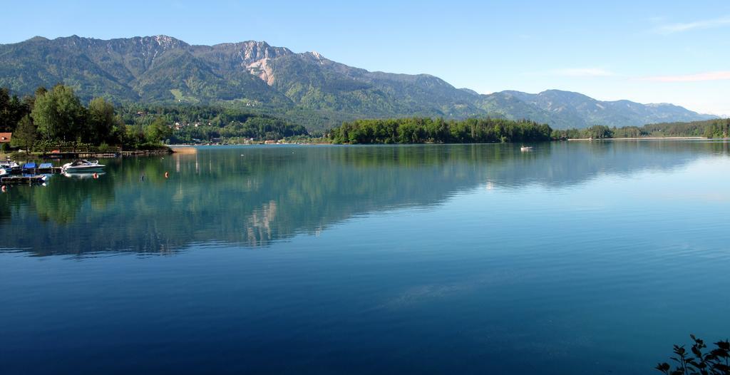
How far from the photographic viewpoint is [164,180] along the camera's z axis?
57938 mm

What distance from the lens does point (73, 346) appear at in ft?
40.7

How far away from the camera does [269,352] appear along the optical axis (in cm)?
1191

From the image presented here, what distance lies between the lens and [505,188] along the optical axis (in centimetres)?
4547

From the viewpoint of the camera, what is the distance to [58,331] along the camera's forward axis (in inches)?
528

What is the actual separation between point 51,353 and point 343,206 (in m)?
24.7

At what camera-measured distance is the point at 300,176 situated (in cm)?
6134

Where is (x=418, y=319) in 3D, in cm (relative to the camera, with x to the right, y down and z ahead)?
(145, 362, 1398)

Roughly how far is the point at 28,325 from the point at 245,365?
6.99 metres

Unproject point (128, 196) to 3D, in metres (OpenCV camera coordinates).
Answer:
(-19.97, 0.75, 43.16)

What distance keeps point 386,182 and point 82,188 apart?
30.1 meters

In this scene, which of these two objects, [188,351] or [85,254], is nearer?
[188,351]

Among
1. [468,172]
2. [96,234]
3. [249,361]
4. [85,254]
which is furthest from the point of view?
[468,172]

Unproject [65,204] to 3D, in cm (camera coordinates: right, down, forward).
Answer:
(-2294, 128, 3909)

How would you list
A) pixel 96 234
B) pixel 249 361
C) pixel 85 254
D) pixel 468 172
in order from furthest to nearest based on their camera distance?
pixel 468 172
pixel 96 234
pixel 85 254
pixel 249 361

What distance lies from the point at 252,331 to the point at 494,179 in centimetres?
4418

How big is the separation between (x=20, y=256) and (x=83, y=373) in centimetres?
1440

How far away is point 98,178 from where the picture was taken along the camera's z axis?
61.1m

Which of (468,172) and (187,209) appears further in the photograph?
(468,172)

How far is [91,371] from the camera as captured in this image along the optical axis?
11.1 meters

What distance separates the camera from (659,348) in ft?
40.1

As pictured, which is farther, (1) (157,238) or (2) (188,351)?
(1) (157,238)

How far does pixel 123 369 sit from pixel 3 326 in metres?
5.22
